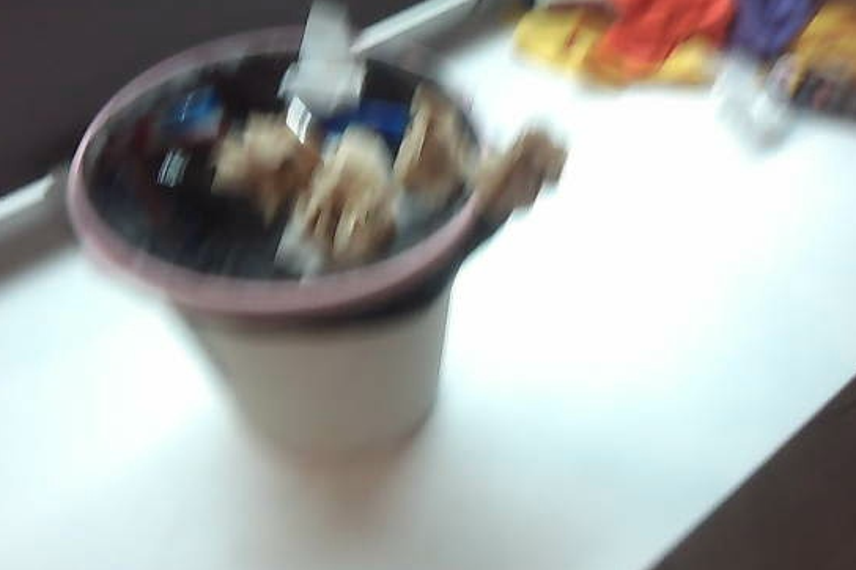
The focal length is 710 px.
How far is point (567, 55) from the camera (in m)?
0.906
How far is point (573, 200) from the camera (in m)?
0.774
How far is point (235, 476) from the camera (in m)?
0.596
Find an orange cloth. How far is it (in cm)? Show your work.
Location: (664, 7)
Edges: (612, 25), (727, 25)
Apparent span = 727 - 612 = 115 px
True span: about 13.6 cm
Depth = focal length * true span / apparent span = 710 * 13.6 / 115 = 84.0 cm
